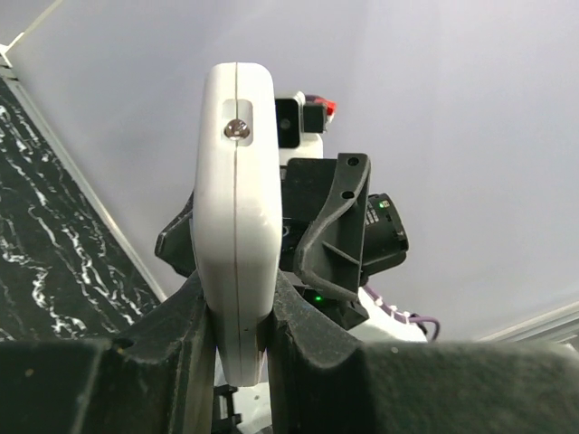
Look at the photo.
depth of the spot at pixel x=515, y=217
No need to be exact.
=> 769 mm.
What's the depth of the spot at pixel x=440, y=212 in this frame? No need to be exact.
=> 769 mm.
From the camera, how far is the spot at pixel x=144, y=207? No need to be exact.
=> 829 mm.
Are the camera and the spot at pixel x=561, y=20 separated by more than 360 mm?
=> Yes.
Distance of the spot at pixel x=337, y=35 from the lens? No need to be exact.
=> 690 mm.
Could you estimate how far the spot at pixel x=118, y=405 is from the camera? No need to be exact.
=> 35 mm.
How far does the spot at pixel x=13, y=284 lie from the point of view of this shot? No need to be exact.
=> 508 mm.
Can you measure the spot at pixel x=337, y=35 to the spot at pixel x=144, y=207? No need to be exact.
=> 516 mm.
